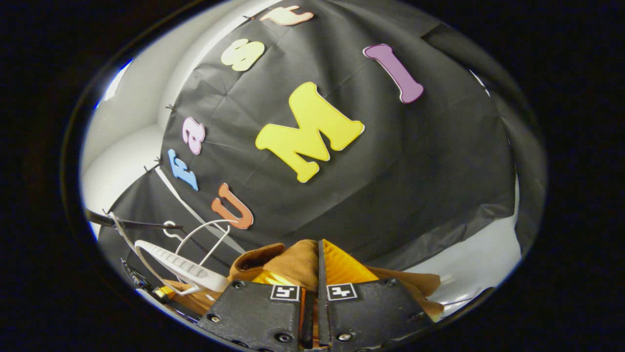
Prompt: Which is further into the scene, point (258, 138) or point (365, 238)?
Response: When point (258, 138) and point (365, 238) are compared by camera distance, the farther is point (365, 238).

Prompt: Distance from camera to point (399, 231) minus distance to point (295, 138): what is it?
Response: The camera's distance to point (399, 231) is greater than its distance to point (295, 138) by 14.2 cm.

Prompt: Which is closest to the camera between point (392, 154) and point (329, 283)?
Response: When point (392, 154) and point (329, 283) are compared by distance to the camera, the closer is point (329, 283).

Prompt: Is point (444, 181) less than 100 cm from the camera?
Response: Yes

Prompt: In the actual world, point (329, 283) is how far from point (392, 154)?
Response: Going straight from point (329, 283) to point (392, 154) covers 55.7 cm.

